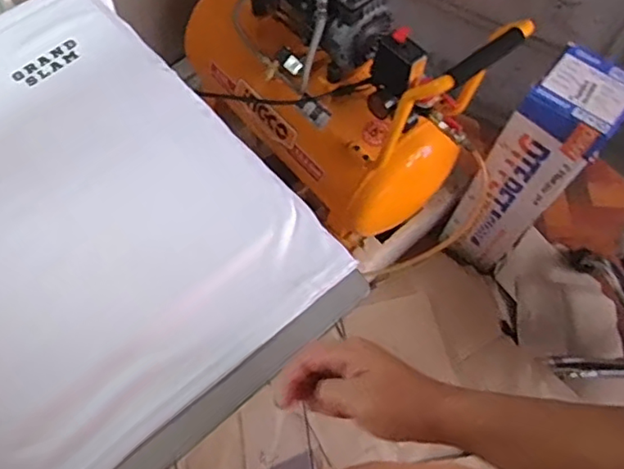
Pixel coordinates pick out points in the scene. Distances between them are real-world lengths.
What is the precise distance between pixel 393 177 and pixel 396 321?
1.300ft

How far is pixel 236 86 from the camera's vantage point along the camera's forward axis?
4.093 feet

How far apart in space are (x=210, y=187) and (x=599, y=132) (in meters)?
0.731

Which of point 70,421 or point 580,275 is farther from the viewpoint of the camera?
point 580,275

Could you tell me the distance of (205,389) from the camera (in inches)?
22.96

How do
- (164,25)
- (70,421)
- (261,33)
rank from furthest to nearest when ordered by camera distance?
(164,25) → (261,33) → (70,421)

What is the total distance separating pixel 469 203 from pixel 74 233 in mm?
1034

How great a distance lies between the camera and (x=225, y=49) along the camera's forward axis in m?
1.263

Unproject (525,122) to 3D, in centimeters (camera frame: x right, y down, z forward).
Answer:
(40.0, -21.3, 111.4)

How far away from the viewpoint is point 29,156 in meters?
0.671

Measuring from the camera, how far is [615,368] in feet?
4.651

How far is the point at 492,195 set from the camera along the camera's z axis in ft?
4.432

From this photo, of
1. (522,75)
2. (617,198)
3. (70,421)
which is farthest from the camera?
(617,198)

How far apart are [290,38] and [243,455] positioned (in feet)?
3.130

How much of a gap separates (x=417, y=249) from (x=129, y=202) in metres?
1.141

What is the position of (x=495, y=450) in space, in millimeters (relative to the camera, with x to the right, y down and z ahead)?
(125, 148, 418)

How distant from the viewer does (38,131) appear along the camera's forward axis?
2.239 feet

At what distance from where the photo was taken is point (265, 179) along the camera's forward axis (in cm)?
66.0

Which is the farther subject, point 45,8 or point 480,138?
point 480,138

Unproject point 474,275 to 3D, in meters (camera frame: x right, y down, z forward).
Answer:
(0.427, 0.105, 1.576)

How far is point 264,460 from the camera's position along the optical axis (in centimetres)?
137.3

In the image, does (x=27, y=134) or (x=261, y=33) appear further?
(x=261, y=33)

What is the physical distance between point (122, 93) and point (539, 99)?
749 mm
